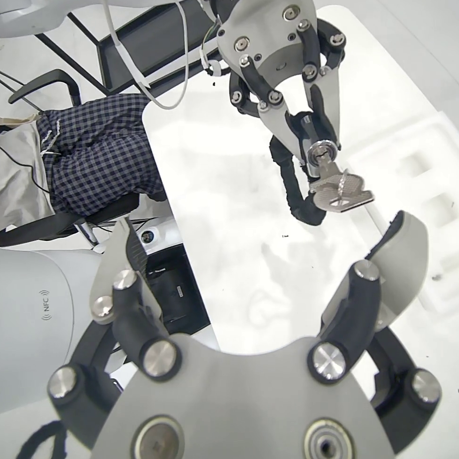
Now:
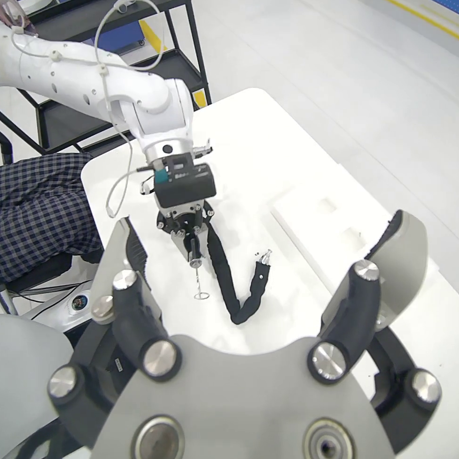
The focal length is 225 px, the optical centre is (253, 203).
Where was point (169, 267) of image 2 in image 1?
[226, 217]
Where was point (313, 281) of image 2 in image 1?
hidden
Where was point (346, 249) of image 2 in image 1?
[428, 221]
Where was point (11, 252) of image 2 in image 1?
[87, 189]
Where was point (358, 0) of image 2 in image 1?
out of view
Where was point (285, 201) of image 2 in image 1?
[359, 156]
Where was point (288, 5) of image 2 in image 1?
out of view
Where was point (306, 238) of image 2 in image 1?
[379, 203]
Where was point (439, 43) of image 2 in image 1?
out of view
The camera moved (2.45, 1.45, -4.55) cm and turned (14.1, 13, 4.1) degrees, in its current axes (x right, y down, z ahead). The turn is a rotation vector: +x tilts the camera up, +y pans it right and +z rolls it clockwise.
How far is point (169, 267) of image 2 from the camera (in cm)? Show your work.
Match in image 1: (226, 217)
Lens distortion: small
With the camera's turn undone = (226, 217) rotated by (-14.1, -13, -4.1) degrees = (172, 281)
Shift in y = 281 − 267 = 14 px
Pixels from centre = 281 − 203 = 78 px
Depth = (focal length × move down − pixels from centre × move ahead) / shift = (225 × 1.45 − 78 × (-4.55)) / 14 = (326.25 − (-354.9)) / 14 = 681.15 / 14 = 48.7 cm
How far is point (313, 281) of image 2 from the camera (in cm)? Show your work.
Match in image 1: hidden, so can't triangulate
Depth by eye ≈ 47.1 cm
